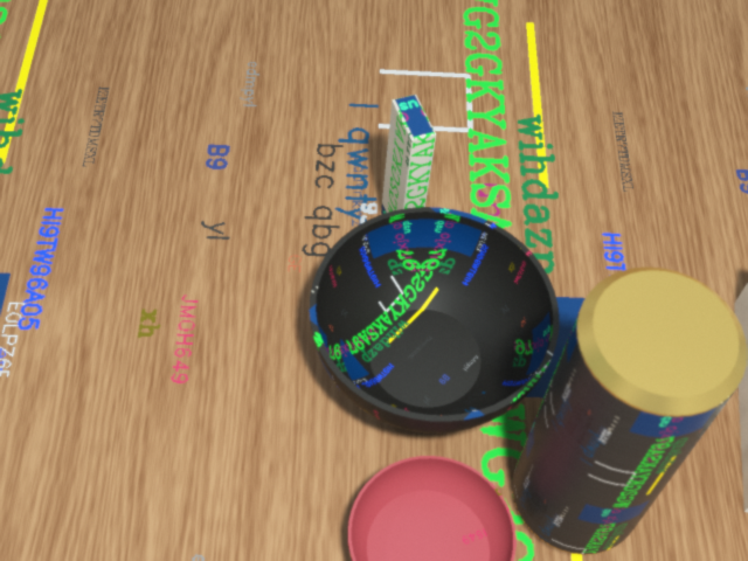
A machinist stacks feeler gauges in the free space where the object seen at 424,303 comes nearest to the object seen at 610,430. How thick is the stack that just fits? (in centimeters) 1 centimetre
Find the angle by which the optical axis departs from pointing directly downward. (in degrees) 33 deg
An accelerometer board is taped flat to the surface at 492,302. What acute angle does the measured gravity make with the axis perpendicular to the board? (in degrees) 49 deg
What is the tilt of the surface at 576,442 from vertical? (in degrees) 0 deg
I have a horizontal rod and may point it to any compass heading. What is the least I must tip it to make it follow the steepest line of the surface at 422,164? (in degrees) 90 deg
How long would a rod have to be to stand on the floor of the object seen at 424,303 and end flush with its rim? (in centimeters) 4 centimetres
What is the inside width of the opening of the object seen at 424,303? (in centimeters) 10 centimetres
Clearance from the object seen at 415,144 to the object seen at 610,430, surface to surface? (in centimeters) 11 centimetres
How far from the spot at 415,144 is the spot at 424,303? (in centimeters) 8 centimetres
